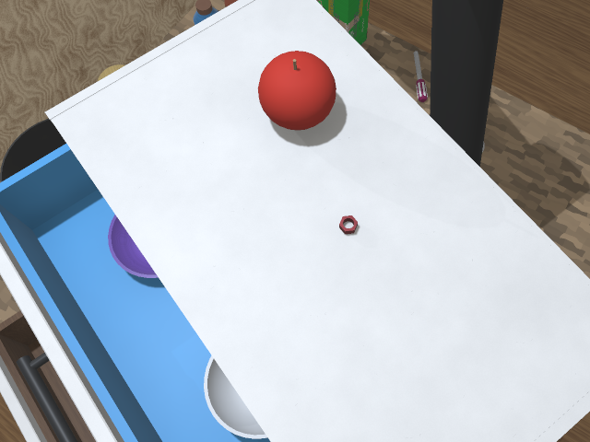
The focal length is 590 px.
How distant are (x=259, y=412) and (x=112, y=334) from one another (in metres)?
0.200

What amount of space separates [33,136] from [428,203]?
2.744 ft

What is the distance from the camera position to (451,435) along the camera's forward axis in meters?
0.406

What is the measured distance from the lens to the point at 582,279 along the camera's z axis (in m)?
0.443

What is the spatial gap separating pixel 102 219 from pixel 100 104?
0.418 ft

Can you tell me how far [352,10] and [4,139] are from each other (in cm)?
79.2

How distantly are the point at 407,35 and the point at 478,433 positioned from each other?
186.1cm

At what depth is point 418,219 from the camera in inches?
18.47

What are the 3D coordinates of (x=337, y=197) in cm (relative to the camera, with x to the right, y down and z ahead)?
(3.5, -1.9, 48.1)

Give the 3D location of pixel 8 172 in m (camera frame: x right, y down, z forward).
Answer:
(-0.491, -0.083, 1.046)

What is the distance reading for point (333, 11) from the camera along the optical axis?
1.117 m

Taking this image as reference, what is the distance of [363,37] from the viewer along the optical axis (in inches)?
47.80

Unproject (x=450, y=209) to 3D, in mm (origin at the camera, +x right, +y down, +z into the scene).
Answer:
(124, -9, 471)

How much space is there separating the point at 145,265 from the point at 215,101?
0.563 ft

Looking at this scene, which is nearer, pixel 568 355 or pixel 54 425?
pixel 568 355

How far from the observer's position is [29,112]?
4.367 ft

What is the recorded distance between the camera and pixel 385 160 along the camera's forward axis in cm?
49.1

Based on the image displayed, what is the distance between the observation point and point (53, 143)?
1.114 m

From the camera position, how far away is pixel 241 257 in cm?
46.5
